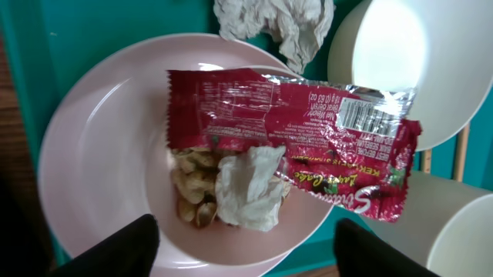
- Tell me: right or left, which direction moves the gripper away from the pink plate at (105,185)?
- right
- To put the white tissue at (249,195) where the pink plate at (105,185) is, should it go right or left in the photo?
- left
- Horizontal direction for moving the red wrapper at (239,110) to the pink plate at (105,185)? (left/right)
- left
- In this image, which way should the gripper move vertically to get farther from the red wrapper? Answer up or down.
- down
- Is the pink plate at (105,185) down or up from the red wrapper, going by the image?
- down
- do the fingertips overshoot the white tissue when the gripper goes 4 cm forward? Answer yes or no.
- yes
